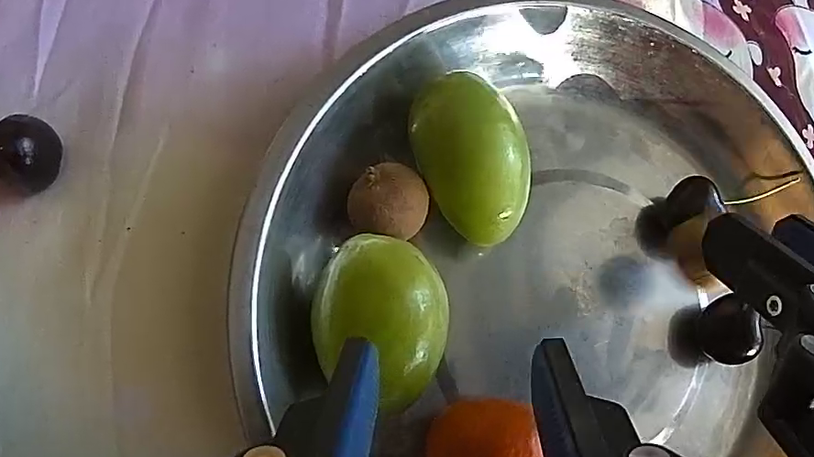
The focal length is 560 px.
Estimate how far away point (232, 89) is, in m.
0.185
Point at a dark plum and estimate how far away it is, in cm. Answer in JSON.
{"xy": [25, 153], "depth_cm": 14.5}
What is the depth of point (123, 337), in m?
0.153
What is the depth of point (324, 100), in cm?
16.3
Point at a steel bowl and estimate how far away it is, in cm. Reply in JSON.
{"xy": [637, 23], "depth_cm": 20.1}
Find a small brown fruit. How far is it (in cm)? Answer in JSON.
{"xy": [387, 201], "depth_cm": 17.1}
